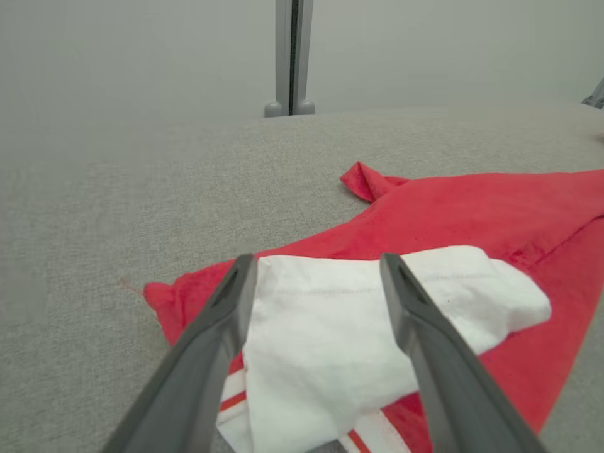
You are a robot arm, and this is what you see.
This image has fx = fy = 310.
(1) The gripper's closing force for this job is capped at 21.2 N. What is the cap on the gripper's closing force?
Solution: The closing force is capped at 21.2 N.
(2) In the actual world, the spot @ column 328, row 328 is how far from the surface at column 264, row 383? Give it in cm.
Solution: 3.6 cm.
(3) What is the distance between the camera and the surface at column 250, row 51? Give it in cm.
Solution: 59.5 cm.
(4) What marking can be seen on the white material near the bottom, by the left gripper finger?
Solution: A red stripe
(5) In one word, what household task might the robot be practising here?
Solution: Folding
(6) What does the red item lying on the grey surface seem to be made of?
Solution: It seems to be made of soft fabric.
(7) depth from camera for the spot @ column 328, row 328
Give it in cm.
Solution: 13.7 cm.
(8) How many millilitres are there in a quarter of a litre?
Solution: There are 250 millilitres in a quarter of a litre.
